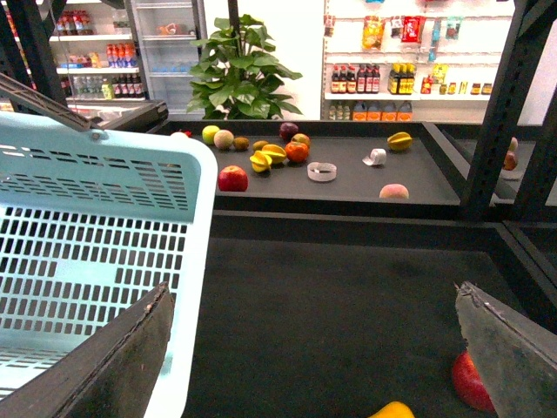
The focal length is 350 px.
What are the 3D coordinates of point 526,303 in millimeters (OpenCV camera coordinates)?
(468, 171, 649)

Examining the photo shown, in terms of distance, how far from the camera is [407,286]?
2.339 feet

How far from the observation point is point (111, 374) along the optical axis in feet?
0.229

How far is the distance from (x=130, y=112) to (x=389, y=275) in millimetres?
1185

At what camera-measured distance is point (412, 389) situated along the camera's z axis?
523 mm

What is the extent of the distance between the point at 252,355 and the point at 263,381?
51 millimetres

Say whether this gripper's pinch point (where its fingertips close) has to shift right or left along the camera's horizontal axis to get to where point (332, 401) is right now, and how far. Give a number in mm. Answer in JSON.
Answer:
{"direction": "right", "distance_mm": 73}

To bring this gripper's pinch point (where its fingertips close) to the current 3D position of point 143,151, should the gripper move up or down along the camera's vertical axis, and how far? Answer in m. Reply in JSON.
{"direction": "up", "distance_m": 0.087}

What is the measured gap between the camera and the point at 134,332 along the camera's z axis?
7.8 centimetres

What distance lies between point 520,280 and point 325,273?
0.379 metres

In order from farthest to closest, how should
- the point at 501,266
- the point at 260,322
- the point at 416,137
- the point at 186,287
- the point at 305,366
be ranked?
the point at 416,137 → the point at 501,266 → the point at 260,322 → the point at 305,366 → the point at 186,287

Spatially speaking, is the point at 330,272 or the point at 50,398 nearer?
the point at 50,398

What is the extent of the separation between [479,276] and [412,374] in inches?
12.17

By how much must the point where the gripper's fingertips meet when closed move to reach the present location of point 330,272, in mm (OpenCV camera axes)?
(105, 107, 659)

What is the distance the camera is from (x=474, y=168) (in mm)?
766

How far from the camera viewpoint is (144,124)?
4.668 feet

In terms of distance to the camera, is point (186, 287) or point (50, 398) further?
point (186, 287)

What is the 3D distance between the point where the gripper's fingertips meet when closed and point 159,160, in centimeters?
32.1

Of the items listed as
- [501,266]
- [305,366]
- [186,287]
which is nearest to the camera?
[186,287]

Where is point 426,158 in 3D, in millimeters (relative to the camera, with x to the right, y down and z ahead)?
(549, -201, 1281)

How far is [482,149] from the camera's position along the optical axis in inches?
28.86

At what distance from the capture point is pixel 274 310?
669 mm

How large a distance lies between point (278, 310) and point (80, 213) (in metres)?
0.383

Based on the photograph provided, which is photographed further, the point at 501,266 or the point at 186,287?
the point at 501,266

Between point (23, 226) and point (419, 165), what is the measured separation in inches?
45.36

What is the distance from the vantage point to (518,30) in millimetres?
606

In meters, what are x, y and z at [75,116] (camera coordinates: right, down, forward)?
(-0.203, -0.097, 0.343)
